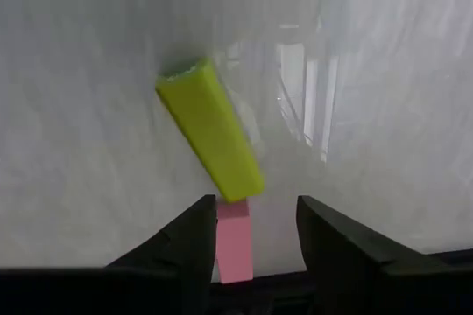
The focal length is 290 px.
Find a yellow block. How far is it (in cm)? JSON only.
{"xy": [192, 94], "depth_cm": 11.6}
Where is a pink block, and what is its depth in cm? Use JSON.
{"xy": [235, 221], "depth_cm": 16.1}
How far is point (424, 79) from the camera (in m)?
0.140
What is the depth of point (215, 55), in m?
0.125
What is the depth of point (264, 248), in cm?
22.3
